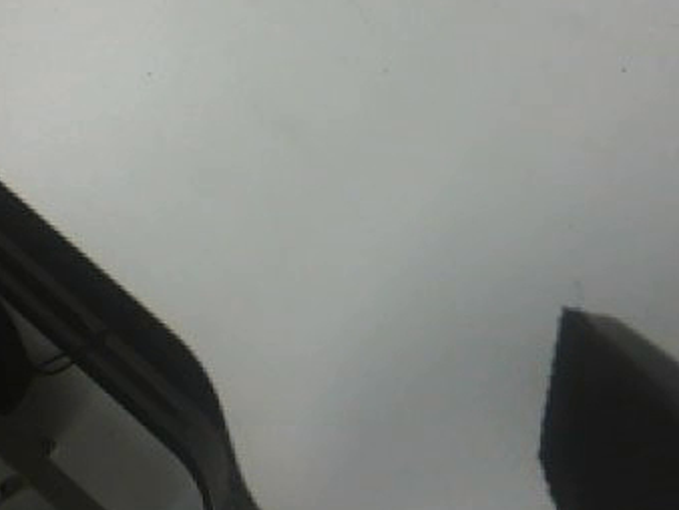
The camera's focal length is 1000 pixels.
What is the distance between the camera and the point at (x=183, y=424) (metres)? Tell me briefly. Looks like 0.780 metres.
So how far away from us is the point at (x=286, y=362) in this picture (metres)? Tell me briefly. It's 0.321 metres away.
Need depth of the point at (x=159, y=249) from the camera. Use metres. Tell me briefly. I'd estimate 0.320 metres.
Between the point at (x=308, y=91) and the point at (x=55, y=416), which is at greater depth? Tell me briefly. The point at (x=55, y=416) is the more distant one.
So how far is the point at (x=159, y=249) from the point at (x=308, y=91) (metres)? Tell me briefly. 0.070 metres or so.
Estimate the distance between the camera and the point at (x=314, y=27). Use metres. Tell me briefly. Somewhere near 0.312 metres.
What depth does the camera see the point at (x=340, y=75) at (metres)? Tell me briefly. Looks like 0.313 metres.
